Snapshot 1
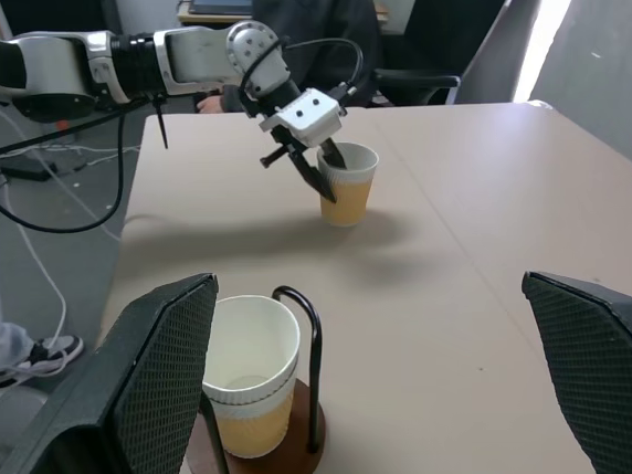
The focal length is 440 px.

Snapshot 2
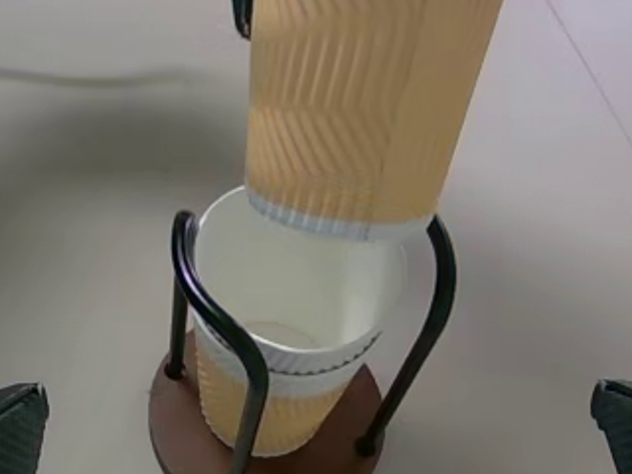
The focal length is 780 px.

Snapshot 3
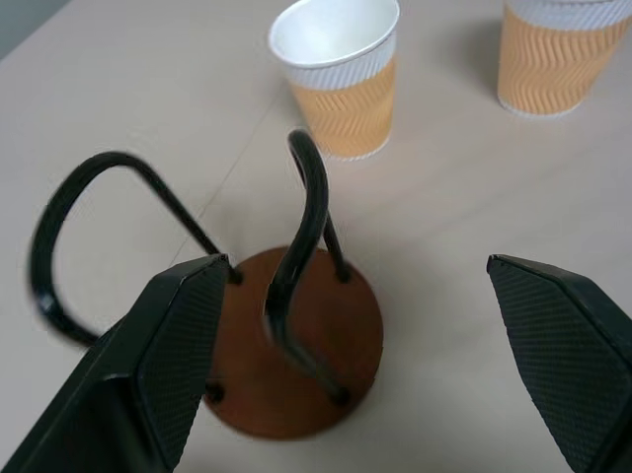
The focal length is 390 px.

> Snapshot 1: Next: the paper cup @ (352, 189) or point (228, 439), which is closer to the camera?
point (228, 439)
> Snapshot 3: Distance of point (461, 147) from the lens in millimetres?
263mm
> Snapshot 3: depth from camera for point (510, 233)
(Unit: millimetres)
222mm
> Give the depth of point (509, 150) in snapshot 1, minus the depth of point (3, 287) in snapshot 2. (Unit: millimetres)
362mm
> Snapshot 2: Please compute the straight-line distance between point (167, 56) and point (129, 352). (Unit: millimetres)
202mm
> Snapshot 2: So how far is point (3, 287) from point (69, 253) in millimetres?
36mm
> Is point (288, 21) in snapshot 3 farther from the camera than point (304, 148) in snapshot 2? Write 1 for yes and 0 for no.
1
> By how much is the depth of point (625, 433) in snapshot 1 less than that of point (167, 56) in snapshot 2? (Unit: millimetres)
402mm
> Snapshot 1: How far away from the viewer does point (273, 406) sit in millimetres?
260mm
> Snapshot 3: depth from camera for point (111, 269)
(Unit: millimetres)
274mm
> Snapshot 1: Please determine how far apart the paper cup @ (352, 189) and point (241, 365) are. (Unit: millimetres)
255mm
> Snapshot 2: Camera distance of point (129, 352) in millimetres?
347mm
